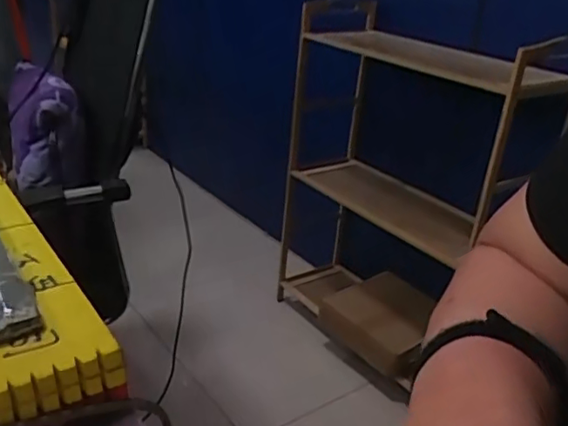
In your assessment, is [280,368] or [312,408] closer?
[312,408]

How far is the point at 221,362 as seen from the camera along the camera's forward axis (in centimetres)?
181.2

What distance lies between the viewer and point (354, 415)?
1.472 meters

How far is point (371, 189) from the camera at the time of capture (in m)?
1.620

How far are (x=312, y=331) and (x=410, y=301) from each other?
1.556 ft

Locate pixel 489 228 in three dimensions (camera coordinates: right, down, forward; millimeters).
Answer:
(138, 11, 405)

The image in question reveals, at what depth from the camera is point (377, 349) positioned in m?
1.535

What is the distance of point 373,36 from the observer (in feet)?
4.918

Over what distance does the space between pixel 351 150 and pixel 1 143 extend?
175.8 centimetres

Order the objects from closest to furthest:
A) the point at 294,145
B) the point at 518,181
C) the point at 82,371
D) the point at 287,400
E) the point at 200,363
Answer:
the point at 82,371
the point at 518,181
the point at 287,400
the point at 294,145
the point at 200,363

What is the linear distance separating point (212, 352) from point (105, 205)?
3.206 feet

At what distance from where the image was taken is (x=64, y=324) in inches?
12.88

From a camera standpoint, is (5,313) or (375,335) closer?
(5,313)

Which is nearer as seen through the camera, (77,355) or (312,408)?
(77,355)

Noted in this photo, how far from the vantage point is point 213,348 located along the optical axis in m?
1.794

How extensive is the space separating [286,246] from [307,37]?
66.9 centimetres

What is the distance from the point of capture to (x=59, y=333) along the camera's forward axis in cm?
32.0

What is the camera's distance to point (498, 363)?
0.850 feet

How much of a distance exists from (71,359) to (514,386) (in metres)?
0.214

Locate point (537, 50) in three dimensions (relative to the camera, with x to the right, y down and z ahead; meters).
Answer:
(0.438, -0.279, 1.049)

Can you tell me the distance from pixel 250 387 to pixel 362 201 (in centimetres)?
72.8

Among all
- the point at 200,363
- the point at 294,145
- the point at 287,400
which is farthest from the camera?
the point at 200,363

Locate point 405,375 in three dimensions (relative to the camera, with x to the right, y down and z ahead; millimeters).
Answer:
(302, 406, 1470)
